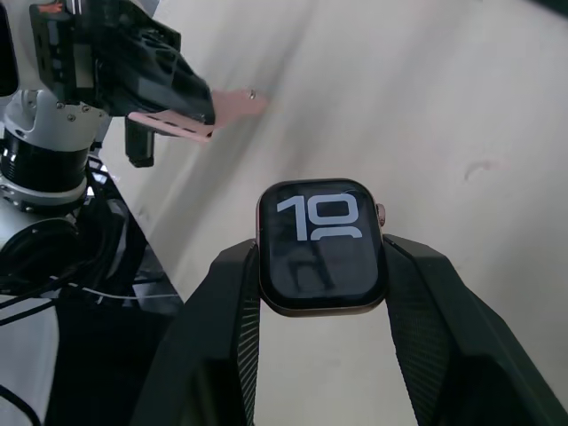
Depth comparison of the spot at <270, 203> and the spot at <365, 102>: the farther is the spot at <365, 102>.
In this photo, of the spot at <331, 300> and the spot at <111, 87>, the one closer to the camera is the spot at <331, 300>.
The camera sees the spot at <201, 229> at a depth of 30 centimeters.
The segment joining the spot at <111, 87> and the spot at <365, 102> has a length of 13 centimeters.
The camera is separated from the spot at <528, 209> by 13 centimeters.
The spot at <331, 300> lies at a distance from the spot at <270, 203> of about 3 centimeters.
